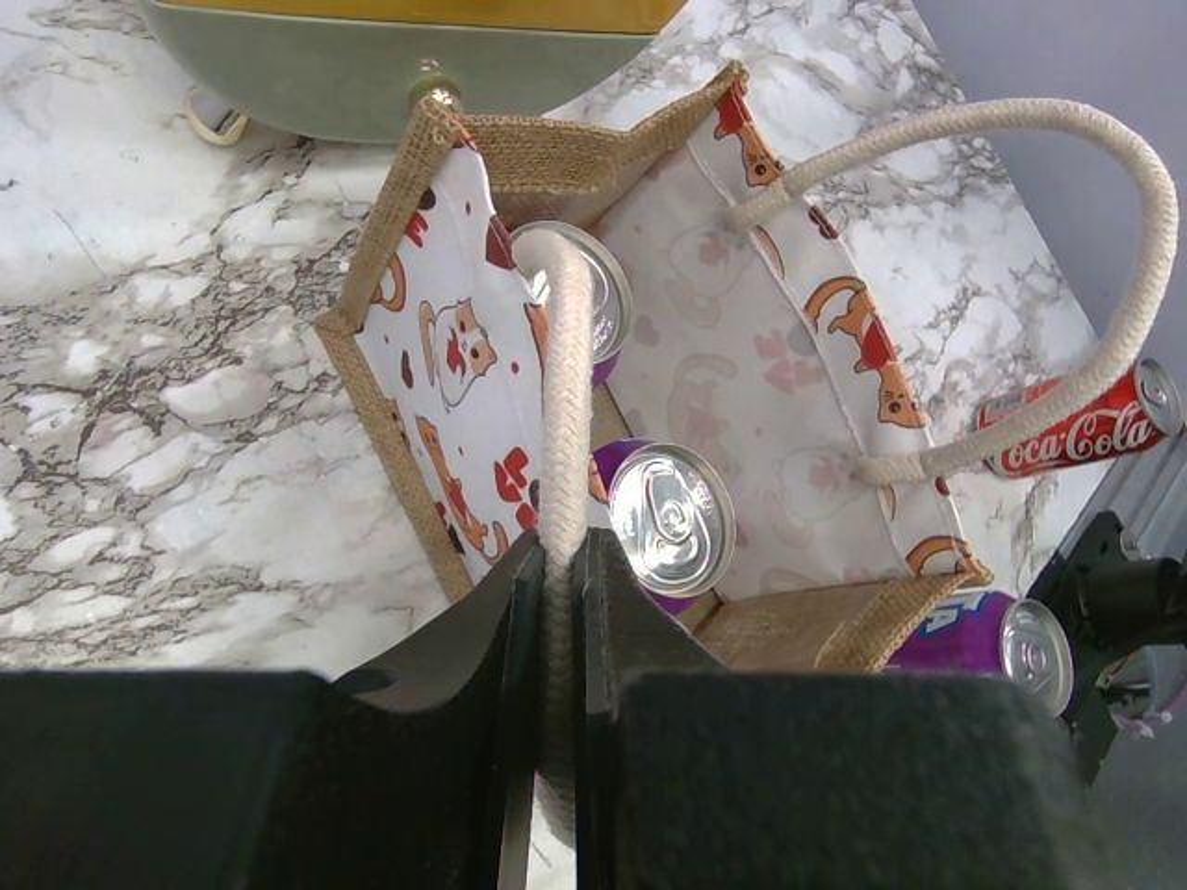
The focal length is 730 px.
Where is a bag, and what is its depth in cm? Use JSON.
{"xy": [761, 356], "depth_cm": 31.6}
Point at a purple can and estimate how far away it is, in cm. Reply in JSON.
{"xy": [670, 505], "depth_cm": 25.1}
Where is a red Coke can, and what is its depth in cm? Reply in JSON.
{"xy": [1135, 416], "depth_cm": 46.1}
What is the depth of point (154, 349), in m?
0.286
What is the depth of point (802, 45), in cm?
57.1
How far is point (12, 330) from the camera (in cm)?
26.3
